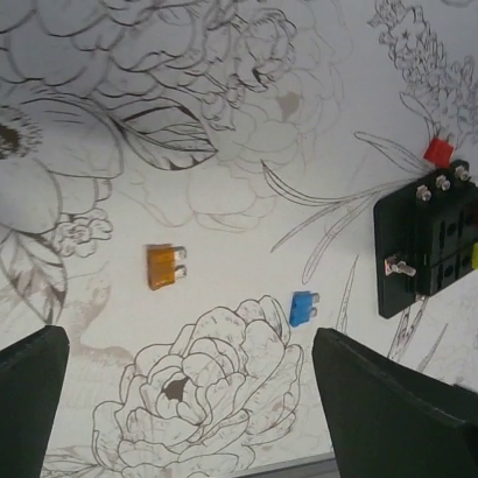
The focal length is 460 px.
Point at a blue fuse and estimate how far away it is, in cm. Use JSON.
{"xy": [303, 308], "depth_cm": 26.3}
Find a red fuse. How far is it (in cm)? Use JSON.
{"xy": [437, 150], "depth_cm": 25.8}
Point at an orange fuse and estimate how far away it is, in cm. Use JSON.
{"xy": [163, 266], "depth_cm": 21.0}
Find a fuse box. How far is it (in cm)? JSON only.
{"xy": [431, 251], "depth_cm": 26.4}
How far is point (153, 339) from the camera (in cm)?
22.8
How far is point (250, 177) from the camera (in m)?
0.214
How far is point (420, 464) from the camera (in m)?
0.080
